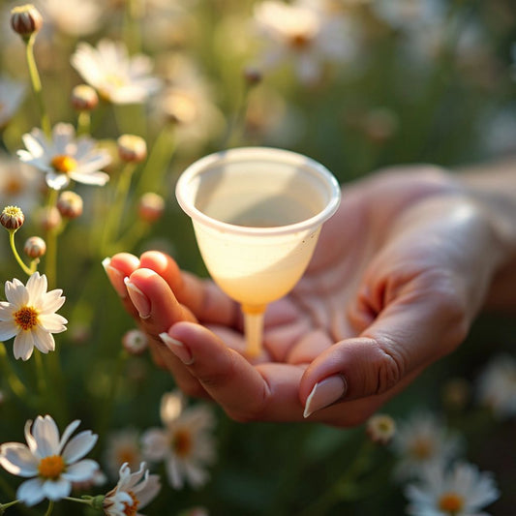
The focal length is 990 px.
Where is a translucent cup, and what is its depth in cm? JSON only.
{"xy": [257, 223], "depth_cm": 29.7}
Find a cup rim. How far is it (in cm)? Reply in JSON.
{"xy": [260, 156], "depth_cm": 29.4}
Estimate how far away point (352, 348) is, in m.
0.256
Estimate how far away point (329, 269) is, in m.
0.349
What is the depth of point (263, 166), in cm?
29.3
